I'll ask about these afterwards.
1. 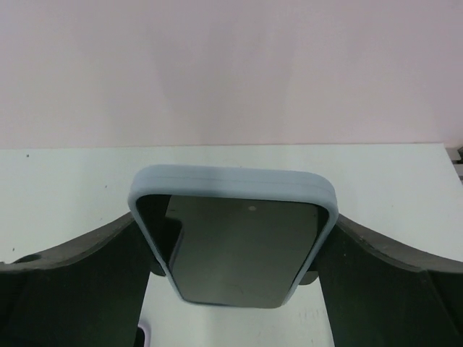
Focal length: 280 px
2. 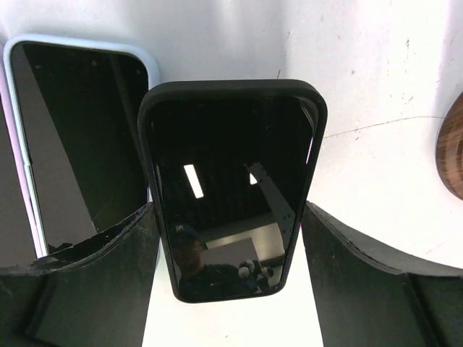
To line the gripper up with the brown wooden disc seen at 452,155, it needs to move 12.5 cm right.
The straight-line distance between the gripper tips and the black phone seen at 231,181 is 2.2 cm.
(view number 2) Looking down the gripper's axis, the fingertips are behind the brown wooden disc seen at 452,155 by 2.8 cm.
